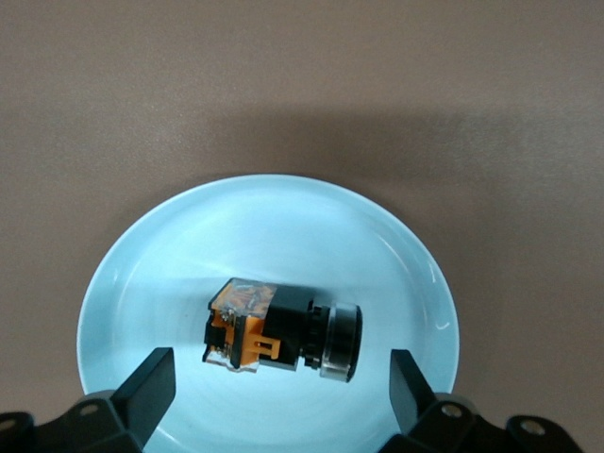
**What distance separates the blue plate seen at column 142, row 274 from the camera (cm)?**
17.5 cm

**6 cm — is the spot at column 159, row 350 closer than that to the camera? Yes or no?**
No

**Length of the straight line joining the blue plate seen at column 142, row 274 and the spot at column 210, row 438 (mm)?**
103 mm

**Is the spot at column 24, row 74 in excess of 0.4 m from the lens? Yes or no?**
No

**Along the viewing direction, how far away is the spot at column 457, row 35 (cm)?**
16.4 cm

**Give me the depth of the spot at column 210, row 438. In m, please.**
0.203 m

